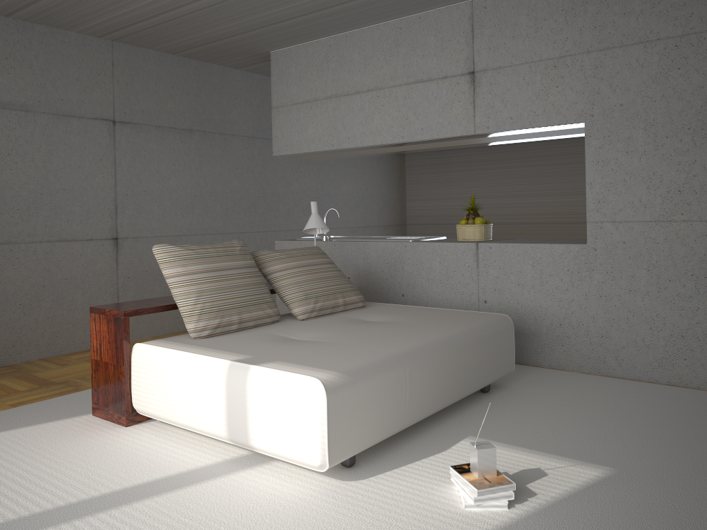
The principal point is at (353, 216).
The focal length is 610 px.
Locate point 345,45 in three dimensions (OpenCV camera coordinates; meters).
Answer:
(-0.08, -1.74, 6.22)

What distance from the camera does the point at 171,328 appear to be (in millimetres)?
6843

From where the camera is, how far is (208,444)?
3.45 meters

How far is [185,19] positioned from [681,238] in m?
4.60

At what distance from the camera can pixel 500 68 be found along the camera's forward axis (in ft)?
17.0

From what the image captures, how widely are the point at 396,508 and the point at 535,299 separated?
9.12 ft

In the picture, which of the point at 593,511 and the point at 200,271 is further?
the point at 200,271

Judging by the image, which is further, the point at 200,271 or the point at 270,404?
the point at 200,271

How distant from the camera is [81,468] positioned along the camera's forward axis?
3151mm

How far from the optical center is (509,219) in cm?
948

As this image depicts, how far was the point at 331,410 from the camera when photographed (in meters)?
2.85

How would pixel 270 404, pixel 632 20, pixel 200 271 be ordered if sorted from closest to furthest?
pixel 270 404
pixel 200 271
pixel 632 20

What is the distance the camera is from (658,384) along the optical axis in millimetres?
4431

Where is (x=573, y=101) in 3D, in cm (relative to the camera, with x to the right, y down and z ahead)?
(173, -90, 481)

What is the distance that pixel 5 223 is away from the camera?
5482mm

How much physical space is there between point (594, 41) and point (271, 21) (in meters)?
2.90

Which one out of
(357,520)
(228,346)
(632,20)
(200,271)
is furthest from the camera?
(632,20)

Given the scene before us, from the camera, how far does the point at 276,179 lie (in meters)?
8.18

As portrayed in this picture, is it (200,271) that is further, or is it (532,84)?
(532,84)

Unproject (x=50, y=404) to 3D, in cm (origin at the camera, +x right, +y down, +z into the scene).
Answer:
(-212, 132, 427)

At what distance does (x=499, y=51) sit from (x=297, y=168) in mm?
3950

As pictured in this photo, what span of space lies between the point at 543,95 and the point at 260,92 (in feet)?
13.6

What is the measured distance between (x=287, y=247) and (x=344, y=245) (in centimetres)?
81
